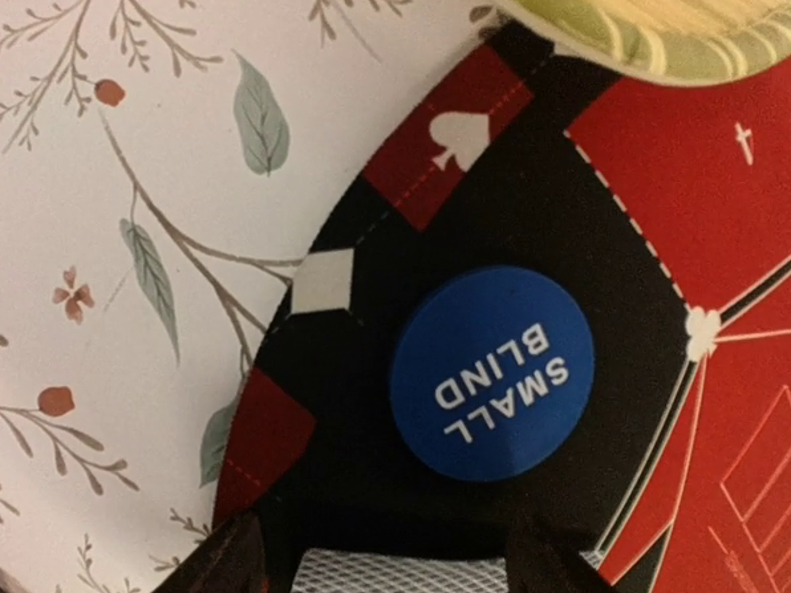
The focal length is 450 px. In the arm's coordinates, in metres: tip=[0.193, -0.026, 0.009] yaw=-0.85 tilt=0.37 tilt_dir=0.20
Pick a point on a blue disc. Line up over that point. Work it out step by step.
Blue disc: at (491, 372)
Where the gripper would land: (381, 524)
Offset right in the image ≈ 0.023 m
Offset up in the image ≈ 0.037 m
Image right, in the arm's axes = (cos(yaw), sin(yaw)) = (cos(-0.85), sin(-0.85)) = (0.660, -0.751)
Image up, in the arm's axes = (-sin(yaw), cos(yaw)) = (0.751, 0.660)
Move = offset right * image right + offset up * image up = 0.023 * (0.660, -0.751) + 0.037 * (0.751, 0.660) = (0.043, 0.007) m
Goal = tip + move = (0.193, -0.026) + (0.043, 0.007) = (0.236, -0.019) m
Distance to move = sqrt(0.043^2 + 0.007^2) = 0.044 m
Already lined up (within 0.02 m)? 0.044 >= 0.02, so no
